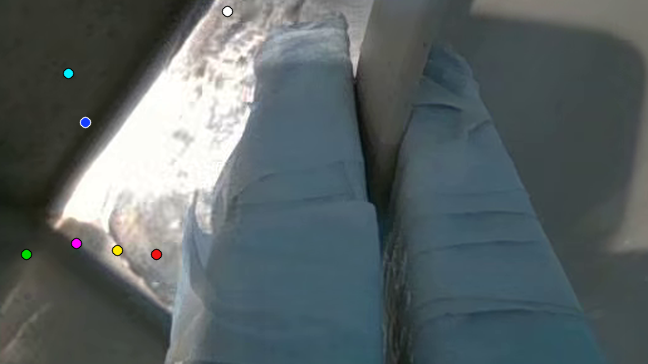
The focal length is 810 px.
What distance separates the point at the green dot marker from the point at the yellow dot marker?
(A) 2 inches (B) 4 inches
(A)
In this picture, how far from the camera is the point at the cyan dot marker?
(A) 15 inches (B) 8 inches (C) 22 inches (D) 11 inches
(A)
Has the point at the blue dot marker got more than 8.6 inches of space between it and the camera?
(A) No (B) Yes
(B)
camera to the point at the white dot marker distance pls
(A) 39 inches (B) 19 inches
(B)
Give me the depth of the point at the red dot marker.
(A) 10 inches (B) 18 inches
(B)
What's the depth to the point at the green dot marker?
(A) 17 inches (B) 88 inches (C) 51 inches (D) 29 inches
(A)
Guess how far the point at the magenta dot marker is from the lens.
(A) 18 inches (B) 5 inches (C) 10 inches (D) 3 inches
(A)
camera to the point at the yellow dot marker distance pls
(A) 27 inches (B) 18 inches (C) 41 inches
(B)
